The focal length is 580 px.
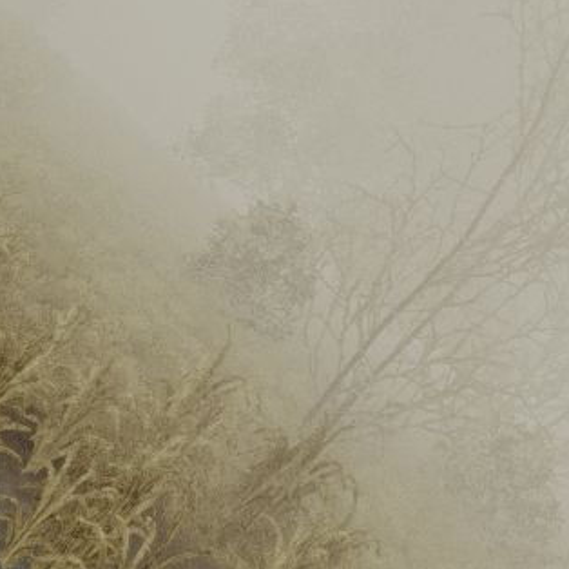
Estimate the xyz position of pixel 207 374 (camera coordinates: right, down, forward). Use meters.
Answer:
(-0.81, 0.86, 6.02)

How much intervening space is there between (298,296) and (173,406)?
7.79 metres

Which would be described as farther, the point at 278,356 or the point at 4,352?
the point at 278,356

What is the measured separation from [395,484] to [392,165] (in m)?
14.7

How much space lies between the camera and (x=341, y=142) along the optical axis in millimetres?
23152

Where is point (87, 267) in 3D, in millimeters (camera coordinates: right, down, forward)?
(-3496, -330, 9919)

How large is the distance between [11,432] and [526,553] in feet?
42.1

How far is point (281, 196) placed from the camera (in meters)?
25.0

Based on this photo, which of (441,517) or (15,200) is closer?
(15,200)

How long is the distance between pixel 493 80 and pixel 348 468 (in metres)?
18.8

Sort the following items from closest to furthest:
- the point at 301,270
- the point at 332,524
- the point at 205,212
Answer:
the point at 332,524, the point at 301,270, the point at 205,212

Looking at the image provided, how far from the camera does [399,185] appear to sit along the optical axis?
26854 mm

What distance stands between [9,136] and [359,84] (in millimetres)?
14791

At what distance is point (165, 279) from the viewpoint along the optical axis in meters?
12.4

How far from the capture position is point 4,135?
488 inches

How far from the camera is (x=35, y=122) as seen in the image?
14.5m

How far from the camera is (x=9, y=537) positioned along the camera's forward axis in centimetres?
443

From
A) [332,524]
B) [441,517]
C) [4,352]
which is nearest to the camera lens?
[4,352]

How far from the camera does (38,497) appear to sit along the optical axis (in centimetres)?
436

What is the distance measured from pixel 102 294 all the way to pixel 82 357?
95.5 inches

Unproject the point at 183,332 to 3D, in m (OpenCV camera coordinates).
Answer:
(-1.82, 0.78, 10.30)

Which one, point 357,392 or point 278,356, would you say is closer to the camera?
point 357,392

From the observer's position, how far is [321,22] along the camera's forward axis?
30.7 m
